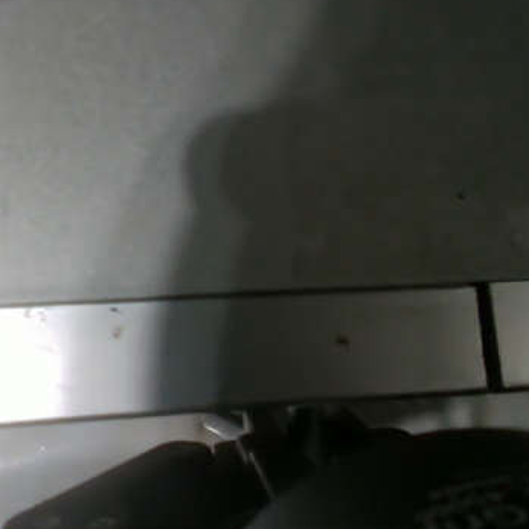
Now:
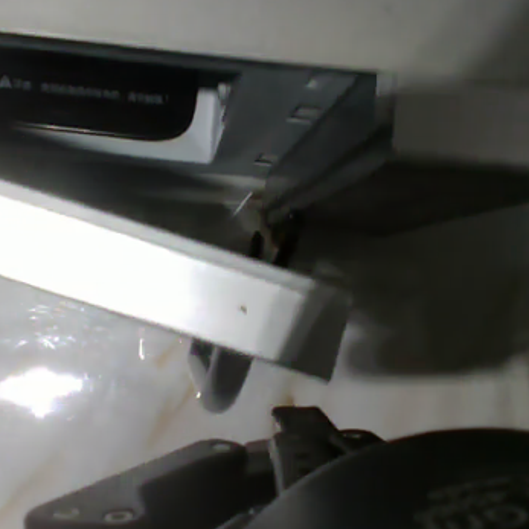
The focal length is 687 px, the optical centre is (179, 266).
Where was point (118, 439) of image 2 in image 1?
out of view
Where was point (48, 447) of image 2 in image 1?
out of view
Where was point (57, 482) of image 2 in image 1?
out of view
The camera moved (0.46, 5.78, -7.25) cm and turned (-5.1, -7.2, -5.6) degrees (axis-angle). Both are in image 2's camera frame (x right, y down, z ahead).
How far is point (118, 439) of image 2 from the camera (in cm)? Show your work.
Same point in image 1: out of view, so can't triangulate
Depth by eye ≈ 47.9 cm
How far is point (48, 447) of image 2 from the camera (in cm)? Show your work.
Same point in image 1: out of view, so can't triangulate
Depth by eye ≈ 47.8 cm
